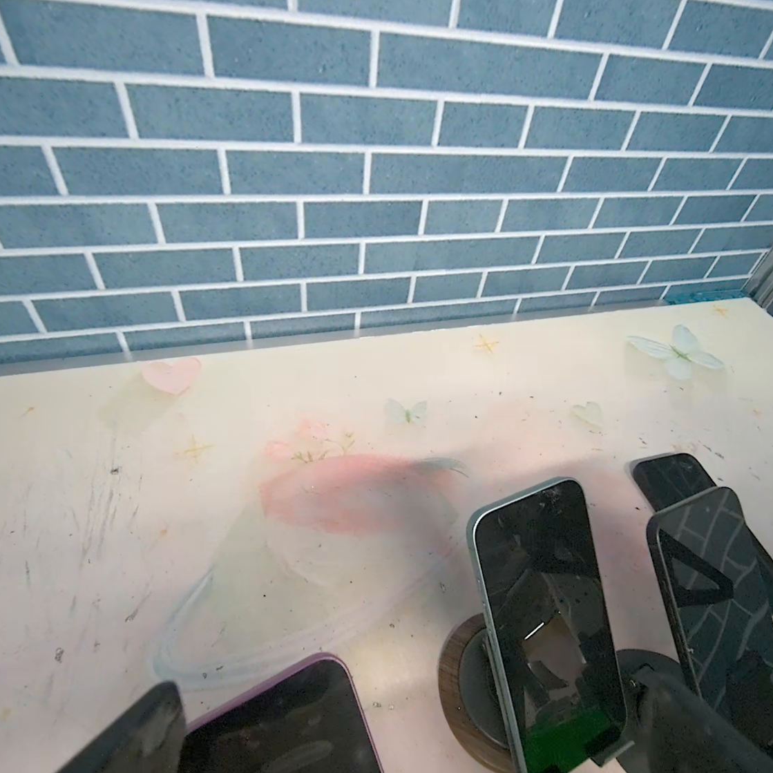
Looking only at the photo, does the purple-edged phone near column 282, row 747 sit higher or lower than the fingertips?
lower
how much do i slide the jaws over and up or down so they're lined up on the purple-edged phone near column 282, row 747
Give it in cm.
left: 4.7, down: 9.3
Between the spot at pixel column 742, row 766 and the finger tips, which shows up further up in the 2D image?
the finger tips
